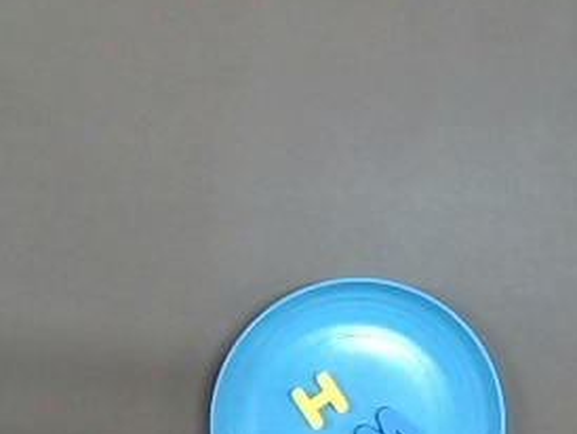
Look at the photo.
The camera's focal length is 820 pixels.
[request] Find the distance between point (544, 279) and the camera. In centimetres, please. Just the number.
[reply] 55.9
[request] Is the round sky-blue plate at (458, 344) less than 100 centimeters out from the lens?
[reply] Yes.
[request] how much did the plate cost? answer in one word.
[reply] unknown
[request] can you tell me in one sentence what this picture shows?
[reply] a round blue plate sits on a plain grayish-brown surface, holding a yellow letter h and a blue piece that's partly cut off by the bottom edge.
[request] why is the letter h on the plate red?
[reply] it's not red, it's yellow.
